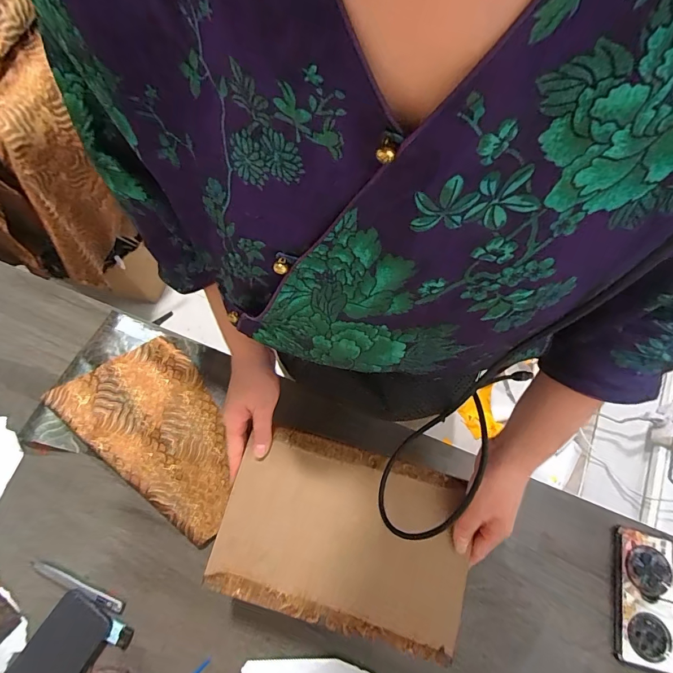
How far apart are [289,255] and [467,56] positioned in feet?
0.430

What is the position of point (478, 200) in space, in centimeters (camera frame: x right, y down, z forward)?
(6.7, -6.4, 18.5)

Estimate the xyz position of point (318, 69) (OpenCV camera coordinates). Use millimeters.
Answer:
(-8, -111, 163)

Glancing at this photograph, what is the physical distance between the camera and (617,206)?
0.172 metres

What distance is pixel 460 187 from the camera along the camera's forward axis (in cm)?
17.7

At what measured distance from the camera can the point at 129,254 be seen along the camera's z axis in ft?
4.232

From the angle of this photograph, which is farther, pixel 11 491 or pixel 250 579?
pixel 11 491

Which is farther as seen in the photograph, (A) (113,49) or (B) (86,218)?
(B) (86,218)

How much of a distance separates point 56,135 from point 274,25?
843 mm

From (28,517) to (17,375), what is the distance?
0.224m

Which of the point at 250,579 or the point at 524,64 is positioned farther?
the point at 250,579

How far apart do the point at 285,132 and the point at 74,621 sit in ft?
2.204

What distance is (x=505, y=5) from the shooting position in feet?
0.418

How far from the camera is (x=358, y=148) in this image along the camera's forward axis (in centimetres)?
18.4

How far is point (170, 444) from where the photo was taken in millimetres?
606

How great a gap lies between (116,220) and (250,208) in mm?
963

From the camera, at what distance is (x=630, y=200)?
170 millimetres

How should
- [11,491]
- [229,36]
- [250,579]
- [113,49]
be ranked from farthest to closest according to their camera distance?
[11,491], [250,579], [113,49], [229,36]

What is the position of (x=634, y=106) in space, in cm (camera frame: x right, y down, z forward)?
(10.7, -8.2, 14.1)

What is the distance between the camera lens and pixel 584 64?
138 mm

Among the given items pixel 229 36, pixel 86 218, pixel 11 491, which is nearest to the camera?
pixel 229 36

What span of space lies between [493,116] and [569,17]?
0.034 metres

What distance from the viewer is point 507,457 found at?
394 mm
